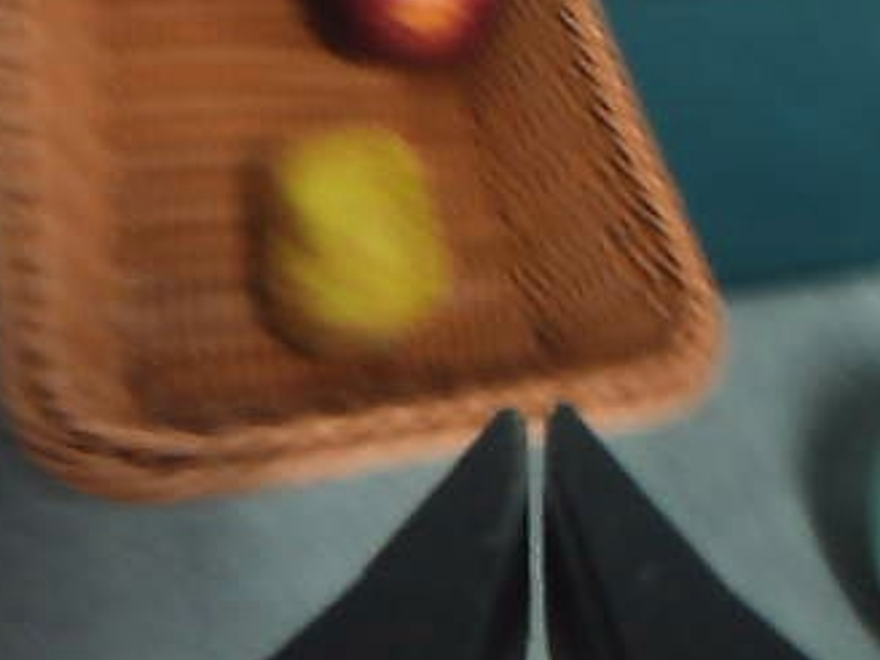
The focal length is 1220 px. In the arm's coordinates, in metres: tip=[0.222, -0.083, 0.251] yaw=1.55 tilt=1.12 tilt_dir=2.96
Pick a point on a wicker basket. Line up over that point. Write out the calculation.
Wicker basket: pixel (60, 419)
Going straight down, the gripper lands: below the picture
Error right in the picture ~ -0.063 m
Error up in the picture ~ 0.083 m
Picture right, in the arm's axes = (cos(yaw), sin(yaw)) = (cos(1.55), sin(1.55)) = (0.021, 1.000)
Picture up, in the arm's axes = (-sin(yaw), cos(yaw)) = (-1.000, 0.021)
Move = error right * picture right + error up * picture up = -0.063 * (0.021, 1.000) + 0.083 * (-1.000, 0.021) = (-0.084, -0.061) m
Goal = tip + move = (0.222, -0.083) + (-0.084, -0.061) = (0.138, -0.144) m
Length of the move = sqrt((-0.084)**2 + (-0.061)**2) = 0.104 m
Lined up already (within 0.02 m)? 0.104 >= 0.02, so no
